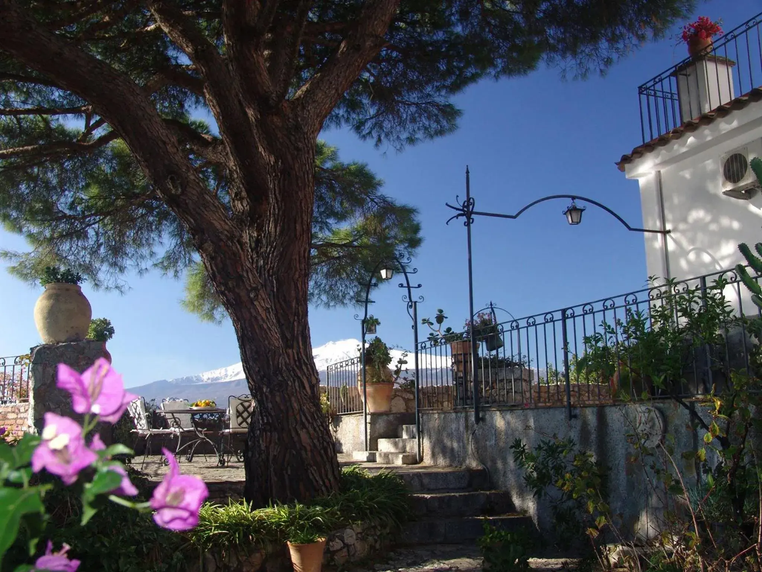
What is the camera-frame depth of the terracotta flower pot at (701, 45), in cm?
885.2
